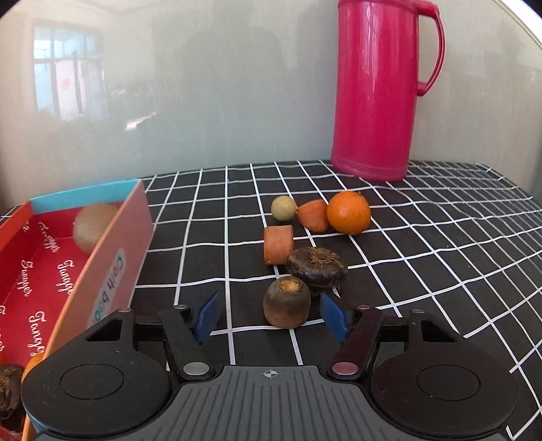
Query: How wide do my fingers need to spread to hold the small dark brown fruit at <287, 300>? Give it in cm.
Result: About 3.0 cm
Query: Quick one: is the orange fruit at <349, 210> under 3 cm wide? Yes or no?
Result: No
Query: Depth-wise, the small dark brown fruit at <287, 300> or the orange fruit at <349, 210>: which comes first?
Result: The small dark brown fruit
